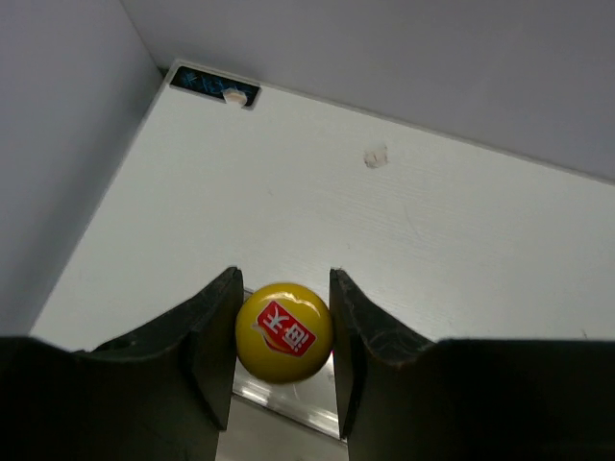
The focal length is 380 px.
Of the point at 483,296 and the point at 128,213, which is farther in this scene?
the point at 128,213

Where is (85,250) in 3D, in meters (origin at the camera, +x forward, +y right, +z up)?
(0.392, -0.225, -0.017)

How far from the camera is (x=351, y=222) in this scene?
0.393 m

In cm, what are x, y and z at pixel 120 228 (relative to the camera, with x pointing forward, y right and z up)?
(39.8, -19.0, 0.6)

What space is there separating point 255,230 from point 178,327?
0.308 m

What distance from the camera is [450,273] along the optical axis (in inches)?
14.71

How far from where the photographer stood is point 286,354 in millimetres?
115

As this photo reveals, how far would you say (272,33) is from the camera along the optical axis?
373 mm

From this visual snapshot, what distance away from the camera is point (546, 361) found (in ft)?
0.105

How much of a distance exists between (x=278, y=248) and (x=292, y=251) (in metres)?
0.015

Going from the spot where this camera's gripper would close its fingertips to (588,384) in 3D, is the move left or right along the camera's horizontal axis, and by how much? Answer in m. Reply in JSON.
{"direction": "right", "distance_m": 0.029}

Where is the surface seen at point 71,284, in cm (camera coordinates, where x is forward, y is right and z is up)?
(38.1, -23.3, -5.2)

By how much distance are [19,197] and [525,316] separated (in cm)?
49.8

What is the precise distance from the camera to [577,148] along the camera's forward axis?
371 millimetres

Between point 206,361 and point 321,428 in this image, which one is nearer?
point 206,361

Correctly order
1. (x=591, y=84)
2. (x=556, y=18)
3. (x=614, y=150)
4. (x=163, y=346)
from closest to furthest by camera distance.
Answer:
(x=163, y=346) → (x=556, y=18) → (x=591, y=84) → (x=614, y=150)

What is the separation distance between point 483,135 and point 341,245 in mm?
194

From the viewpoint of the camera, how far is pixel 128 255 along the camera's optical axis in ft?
1.275

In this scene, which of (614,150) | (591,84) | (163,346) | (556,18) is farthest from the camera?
(614,150)

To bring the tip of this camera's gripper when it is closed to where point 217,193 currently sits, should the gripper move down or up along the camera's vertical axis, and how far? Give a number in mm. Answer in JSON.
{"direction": "up", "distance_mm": 61}

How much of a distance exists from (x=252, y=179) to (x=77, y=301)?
0.216 meters

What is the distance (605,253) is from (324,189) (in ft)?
0.955

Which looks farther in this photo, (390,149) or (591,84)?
(390,149)

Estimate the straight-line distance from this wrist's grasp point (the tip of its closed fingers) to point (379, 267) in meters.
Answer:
0.243

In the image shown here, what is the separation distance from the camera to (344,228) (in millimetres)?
391

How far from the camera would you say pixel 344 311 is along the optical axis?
9.9cm

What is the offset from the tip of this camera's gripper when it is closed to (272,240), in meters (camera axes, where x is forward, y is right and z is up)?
(0.240, -0.023, 0.010)
